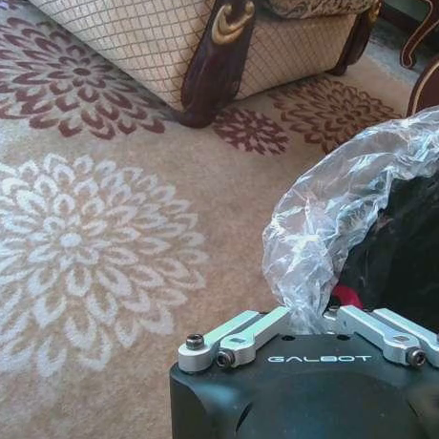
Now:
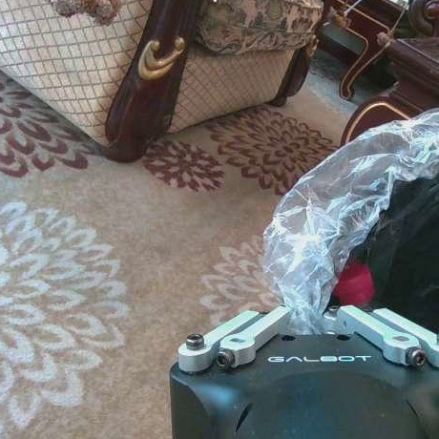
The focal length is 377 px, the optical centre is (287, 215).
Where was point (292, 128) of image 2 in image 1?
[353, 96]
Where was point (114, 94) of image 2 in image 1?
[190, 59]
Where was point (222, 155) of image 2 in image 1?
[286, 121]
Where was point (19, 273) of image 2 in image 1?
[114, 221]
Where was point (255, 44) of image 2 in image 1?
[320, 7]
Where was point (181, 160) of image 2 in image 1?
[248, 126]
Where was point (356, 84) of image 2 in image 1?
[417, 52]
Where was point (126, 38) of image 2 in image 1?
[201, 4]
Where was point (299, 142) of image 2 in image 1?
[360, 110]
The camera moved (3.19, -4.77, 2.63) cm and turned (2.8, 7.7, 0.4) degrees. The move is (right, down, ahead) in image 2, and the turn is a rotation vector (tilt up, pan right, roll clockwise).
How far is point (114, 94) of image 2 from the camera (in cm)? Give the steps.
Same point in image 1: (190, 59)
Lens distortion: small
Corrected for the turn = (190, 59) rotated by (-2.8, -7.7, -0.4) degrees = (135, 75)
Parallax in x = 135 - 114 = 21 px
Pixels from centre = 135 - 287 = -152 px
Depth = (focal length * move right - pixels from centre * move ahead) / parallax = (377 * 3.19 - (-152) * 2.63) / 21 = (1202.63 - (-399.76)) / 21 = 1602.39 / 21 = 76.3 cm
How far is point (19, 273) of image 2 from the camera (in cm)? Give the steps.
Same point in image 1: (114, 221)
Lens distortion: small
Corrected for the turn = (114, 221) rotated by (-2.8, -7.7, -0.4) degrees = (48, 242)
Parallax in y = 242 - 273 = -31 px
Pixels from centre = 242 - 215 = 27 px
Depth = (focal length * move down - pixels from centre * move ahead) / parallax = (377 * (-4.77) - 27 * 2.63) / (-31) = (-1798.29 - 71.01) / (-31) = -1869.3 / (-31) = 60.3 cm
